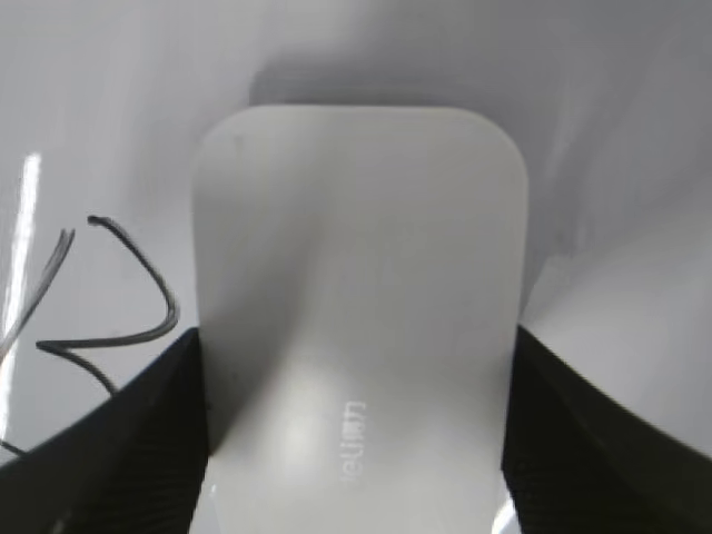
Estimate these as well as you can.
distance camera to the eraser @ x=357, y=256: 3.9in
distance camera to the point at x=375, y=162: 3.7in
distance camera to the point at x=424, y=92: 4.6in
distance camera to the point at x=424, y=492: 4.5in
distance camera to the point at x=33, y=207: 5.3in
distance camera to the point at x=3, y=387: 6.1in
